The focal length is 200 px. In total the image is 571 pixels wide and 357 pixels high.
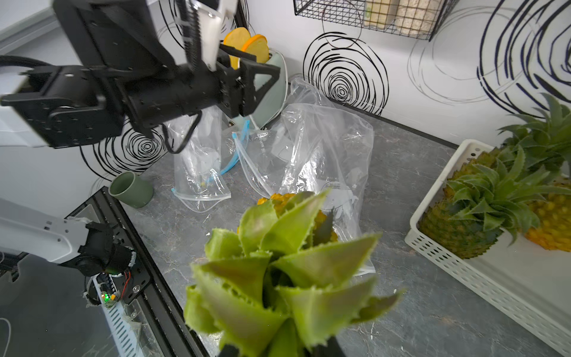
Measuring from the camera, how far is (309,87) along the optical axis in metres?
0.560

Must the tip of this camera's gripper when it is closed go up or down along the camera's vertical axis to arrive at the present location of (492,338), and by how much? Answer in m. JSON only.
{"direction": "down", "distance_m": 0.198}

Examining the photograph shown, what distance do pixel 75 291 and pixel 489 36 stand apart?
1.067m

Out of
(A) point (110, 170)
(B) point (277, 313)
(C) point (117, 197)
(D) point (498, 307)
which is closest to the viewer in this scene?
(B) point (277, 313)

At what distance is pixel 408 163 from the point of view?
0.521 metres

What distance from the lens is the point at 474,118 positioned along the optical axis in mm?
480

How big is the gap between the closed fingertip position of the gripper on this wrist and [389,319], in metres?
0.389

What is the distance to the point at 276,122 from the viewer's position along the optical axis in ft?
2.061

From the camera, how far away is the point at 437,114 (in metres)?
0.533

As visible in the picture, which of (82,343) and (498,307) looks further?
(82,343)

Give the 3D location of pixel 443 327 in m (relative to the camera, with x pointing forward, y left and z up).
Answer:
(0.348, -0.287, -0.244)

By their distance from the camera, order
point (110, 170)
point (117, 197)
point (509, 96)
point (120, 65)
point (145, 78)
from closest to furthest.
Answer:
point (120, 65), point (145, 78), point (509, 96), point (117, 197), point (110, 170)

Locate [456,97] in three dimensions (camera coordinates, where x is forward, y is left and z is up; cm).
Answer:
(47.8, -42.5, 18.0)

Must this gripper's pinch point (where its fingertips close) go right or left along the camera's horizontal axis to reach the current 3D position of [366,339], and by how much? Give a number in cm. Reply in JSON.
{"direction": "right", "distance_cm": 15.6}

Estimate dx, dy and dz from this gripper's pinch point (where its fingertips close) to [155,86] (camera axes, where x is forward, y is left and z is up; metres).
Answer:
(0.136, 0.144, 0.149)

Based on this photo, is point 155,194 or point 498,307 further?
point 155,194

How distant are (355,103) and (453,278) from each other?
1.709 feet

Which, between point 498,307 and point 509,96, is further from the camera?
point 509,96

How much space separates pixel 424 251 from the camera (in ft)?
1.279

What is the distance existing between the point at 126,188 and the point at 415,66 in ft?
2.814

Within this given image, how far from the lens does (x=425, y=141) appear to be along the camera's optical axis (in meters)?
0.546

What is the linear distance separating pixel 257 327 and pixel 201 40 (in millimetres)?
274

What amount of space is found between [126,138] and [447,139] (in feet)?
3.258

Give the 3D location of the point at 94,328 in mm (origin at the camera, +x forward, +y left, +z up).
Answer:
(453, 423, -322)

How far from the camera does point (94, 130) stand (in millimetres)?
223

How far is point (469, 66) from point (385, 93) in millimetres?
188

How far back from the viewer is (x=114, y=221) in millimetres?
604
